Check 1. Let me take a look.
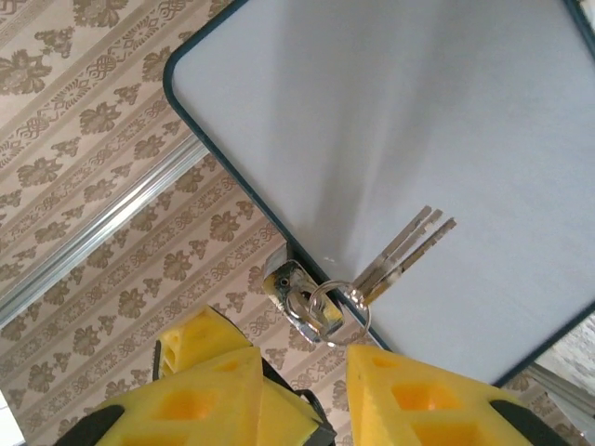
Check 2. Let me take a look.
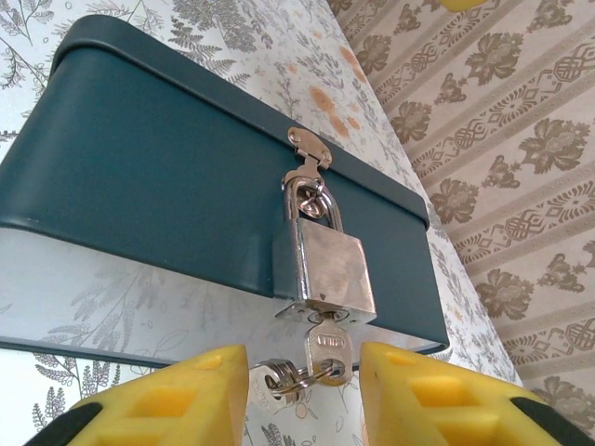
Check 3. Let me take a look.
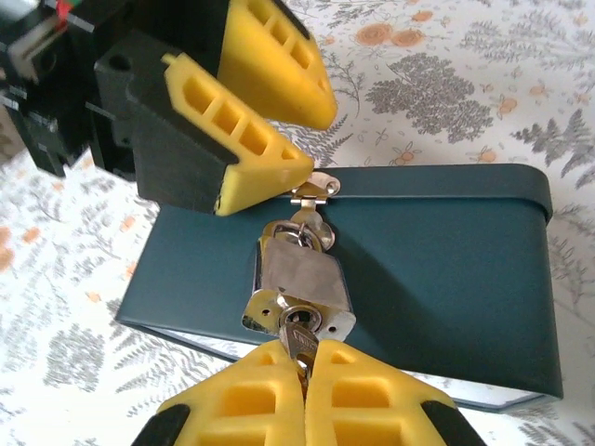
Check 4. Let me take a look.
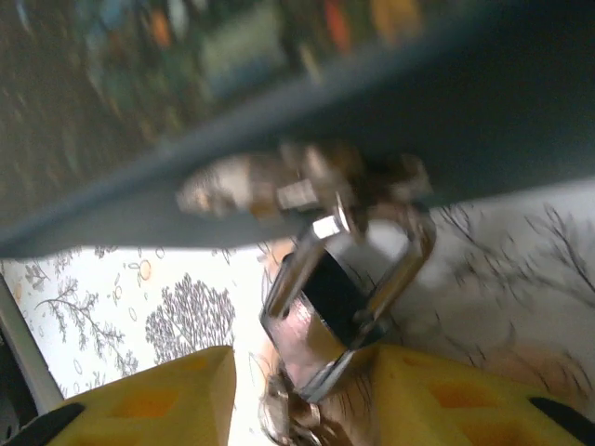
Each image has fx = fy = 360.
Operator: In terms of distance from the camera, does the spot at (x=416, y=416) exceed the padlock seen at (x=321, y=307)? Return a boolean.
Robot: False
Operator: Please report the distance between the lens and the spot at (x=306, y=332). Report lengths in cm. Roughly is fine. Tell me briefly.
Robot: Depth: 9 cm.
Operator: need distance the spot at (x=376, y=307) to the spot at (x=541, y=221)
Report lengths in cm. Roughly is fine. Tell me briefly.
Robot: About 4 cm, straight-line.
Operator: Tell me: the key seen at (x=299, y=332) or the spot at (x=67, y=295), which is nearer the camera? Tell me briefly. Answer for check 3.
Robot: The key seen at (x=299, y=332) is nearer.
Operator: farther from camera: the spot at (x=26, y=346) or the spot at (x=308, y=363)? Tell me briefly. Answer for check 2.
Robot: Looks like the spot at (x=26, y=346).
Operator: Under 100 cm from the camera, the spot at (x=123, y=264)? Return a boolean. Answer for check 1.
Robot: True
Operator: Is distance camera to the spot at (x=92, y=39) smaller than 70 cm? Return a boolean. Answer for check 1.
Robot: True
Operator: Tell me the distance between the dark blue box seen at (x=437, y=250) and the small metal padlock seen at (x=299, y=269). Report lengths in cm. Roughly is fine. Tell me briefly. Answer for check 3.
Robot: Somewhere around 5 cm.
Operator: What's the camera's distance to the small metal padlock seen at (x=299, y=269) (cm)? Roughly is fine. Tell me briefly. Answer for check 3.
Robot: Looks like 11 cm.
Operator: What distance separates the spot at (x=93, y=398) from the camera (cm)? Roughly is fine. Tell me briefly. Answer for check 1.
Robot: Roughly 78 cm.
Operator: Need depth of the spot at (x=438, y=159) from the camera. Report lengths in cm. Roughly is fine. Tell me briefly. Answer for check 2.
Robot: 53 cm from the camera.
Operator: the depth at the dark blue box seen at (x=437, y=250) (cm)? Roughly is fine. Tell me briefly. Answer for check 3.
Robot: I'd say 12 cm.
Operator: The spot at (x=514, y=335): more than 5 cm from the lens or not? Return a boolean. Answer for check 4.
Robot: True
